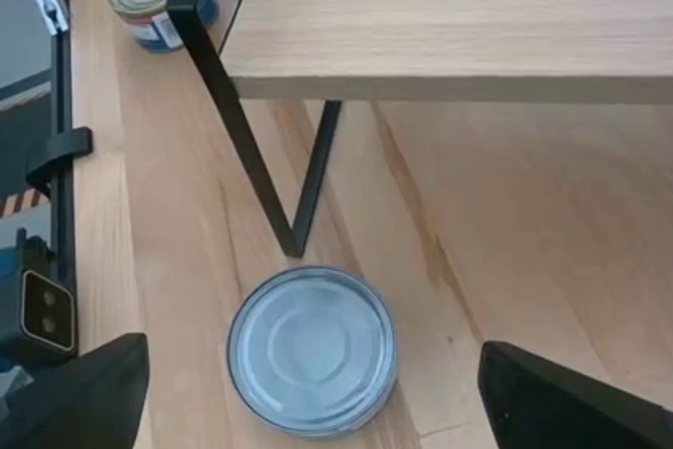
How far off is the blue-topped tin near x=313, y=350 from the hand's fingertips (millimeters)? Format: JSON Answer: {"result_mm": 145}
